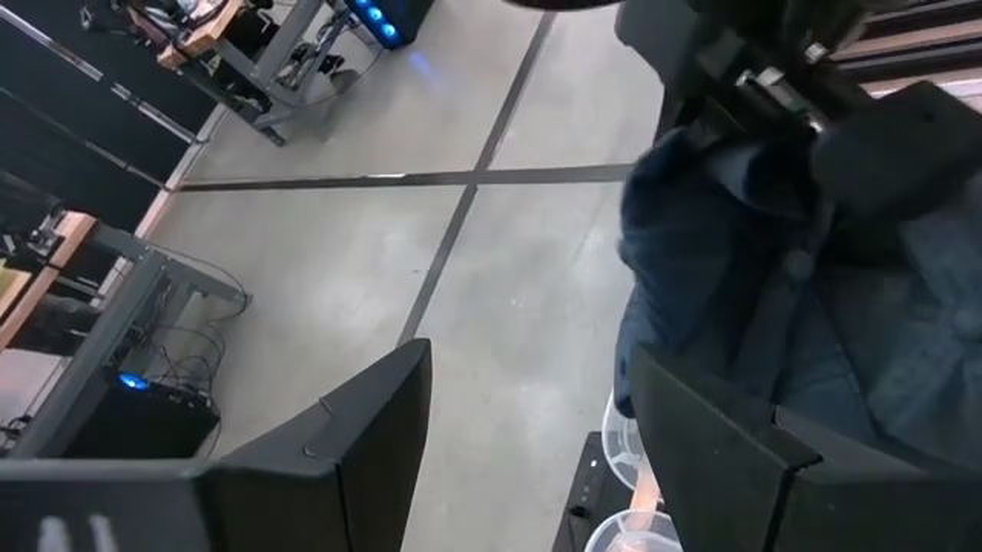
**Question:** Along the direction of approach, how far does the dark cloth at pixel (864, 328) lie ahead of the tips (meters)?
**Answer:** 0.121 m

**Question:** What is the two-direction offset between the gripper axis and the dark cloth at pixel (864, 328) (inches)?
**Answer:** Right by 6.7 in and down by 1.9 in

